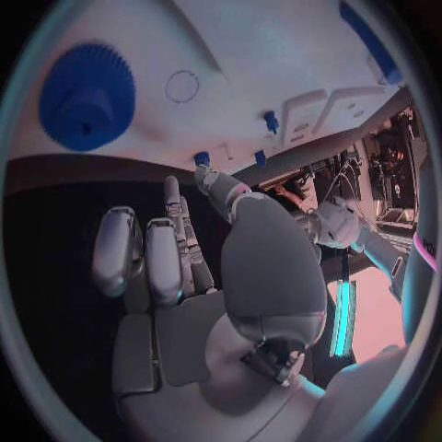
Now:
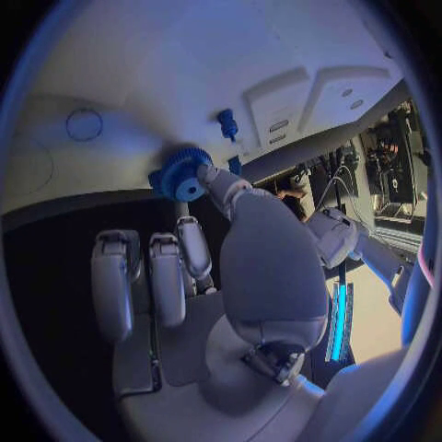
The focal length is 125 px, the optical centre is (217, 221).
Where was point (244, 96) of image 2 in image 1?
[285, 103]
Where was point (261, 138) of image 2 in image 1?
[286, 136]
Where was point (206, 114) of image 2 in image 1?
[256, 113]
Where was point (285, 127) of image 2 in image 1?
[305, 129]
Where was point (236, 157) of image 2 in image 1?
[261, 151]
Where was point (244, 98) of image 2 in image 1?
[285, 105]
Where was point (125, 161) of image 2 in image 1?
[187, 135]
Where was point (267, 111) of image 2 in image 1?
[296, 116]
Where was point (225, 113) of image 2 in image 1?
[269, 114]
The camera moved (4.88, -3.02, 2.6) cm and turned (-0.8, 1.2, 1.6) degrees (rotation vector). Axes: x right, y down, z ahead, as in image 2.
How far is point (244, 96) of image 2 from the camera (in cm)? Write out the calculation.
Same point in image 1: (285, 103)
Lens distortion: too large to triangulate
Depth by eye ≈ 7.8 cm
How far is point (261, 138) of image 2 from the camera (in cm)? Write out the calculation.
Same point in image 1: (286, 136)
Lens distortion: too large to triangulate
Depth by eye ≈ 14.1 cm
